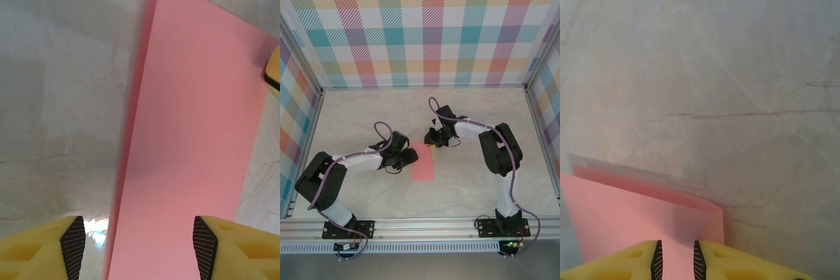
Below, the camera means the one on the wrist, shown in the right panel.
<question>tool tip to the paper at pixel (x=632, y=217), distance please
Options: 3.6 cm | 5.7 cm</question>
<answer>3.6 cm</answer>
